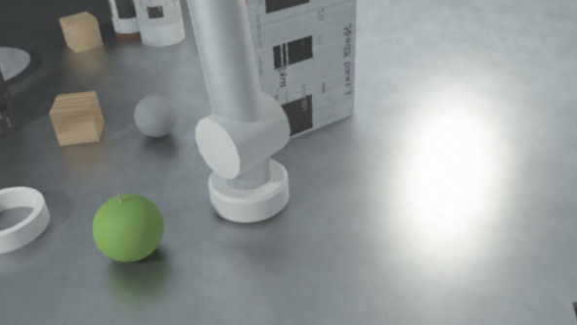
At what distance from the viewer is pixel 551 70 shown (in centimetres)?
90.2

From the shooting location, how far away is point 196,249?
589 mm

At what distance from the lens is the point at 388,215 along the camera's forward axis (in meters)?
0.619

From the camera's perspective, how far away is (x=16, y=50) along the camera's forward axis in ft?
3.475

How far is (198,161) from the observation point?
731 millimetres

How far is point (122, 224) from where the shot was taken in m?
0.537

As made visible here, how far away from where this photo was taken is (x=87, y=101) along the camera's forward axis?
30.37 inches

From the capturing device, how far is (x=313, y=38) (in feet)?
2.313

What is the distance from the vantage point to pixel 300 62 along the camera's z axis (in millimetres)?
711
